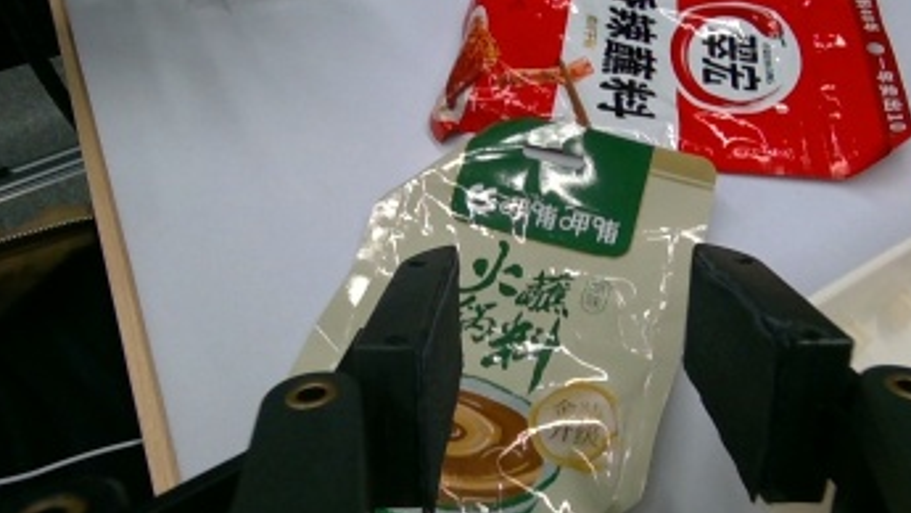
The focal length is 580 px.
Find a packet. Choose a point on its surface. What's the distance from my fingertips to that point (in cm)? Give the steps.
Where the fingertips would meet: pixel (572, 282), depth ≈ 11.2 cm
Packet: pixel (727, 56), depth ≈ 29.0 cm
Ahead = object depth − fingertip depth = 29.0 − 11.2 = 17.8 cm
Right of the fingertips ≈ 9.3 cm
Down from the fingertips ≈ -10.4 cm
Distance = √(ahead² + right² + down²) = √(17.8² + 9.3² + (-10.4)²) = 22.6 cm
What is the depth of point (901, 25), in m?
0.31
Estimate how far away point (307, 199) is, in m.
0.25
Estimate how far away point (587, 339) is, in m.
0.20
